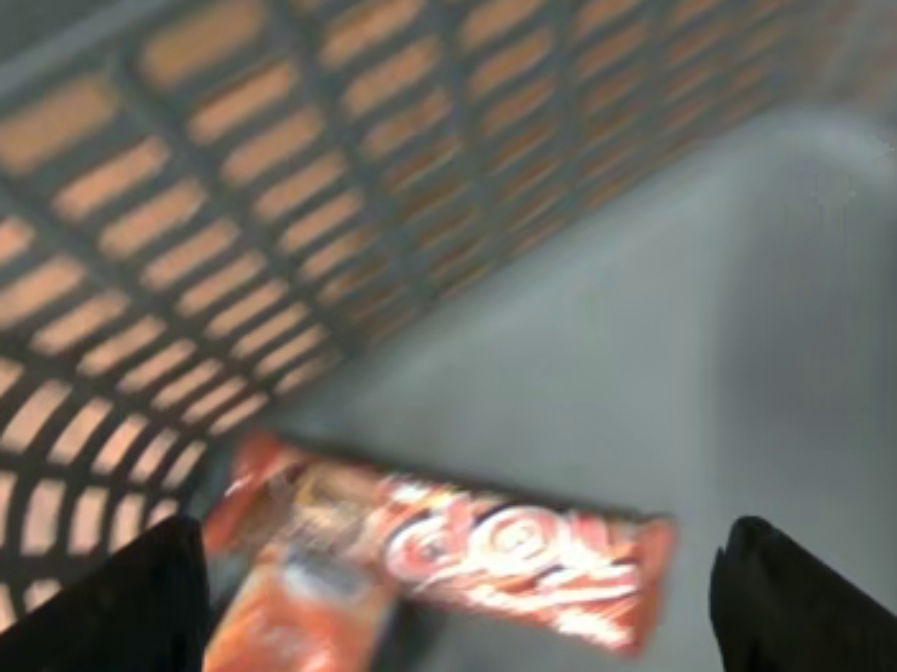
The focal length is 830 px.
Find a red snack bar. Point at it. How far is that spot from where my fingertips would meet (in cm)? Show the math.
Where the fingertips would meet: at (450, 563), depth ≈ 9.5 cm
Red snack bar: at (563, 571), depth ≈ 30.8 cm
Forward = object depth - fingertip depth = 30.8 - 9.5 = 21.3 cm
Right of the fingertips ≈ 4.0 cm
Down from the fingertips ≈ 7.8 cm
Distance = √(forward² + right² + down²) = √(21.3² + 4.0² + 7.8²) = 23.0 cm
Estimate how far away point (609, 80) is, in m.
0.282
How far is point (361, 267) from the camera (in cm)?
29.5
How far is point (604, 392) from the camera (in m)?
0.349
